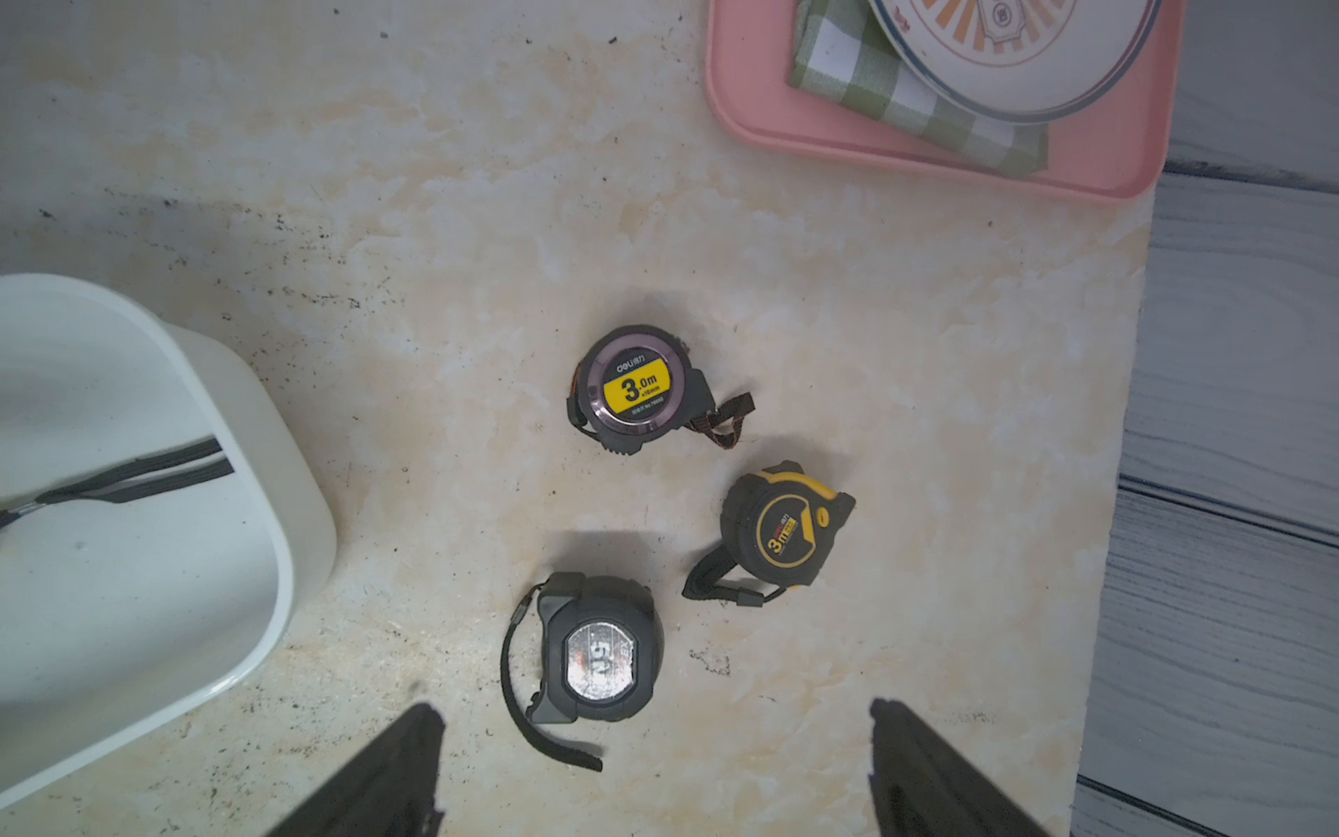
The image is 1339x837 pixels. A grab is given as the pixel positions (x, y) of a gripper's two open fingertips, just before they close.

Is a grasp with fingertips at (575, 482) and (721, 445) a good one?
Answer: No

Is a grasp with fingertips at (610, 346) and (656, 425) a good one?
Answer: No

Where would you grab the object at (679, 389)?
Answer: [[566, 424], [699, 349]]

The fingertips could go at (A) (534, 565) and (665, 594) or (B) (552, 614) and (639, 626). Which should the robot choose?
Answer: A

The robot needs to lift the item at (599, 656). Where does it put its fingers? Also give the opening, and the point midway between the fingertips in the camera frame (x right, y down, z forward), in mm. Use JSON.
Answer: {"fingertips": [[524, 638], [669, 644]], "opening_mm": 81, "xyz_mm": [-35, 103, 265]}

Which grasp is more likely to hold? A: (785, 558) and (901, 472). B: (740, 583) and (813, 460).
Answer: B

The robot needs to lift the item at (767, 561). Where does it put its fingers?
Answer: [[735, 581], [805, 449]]

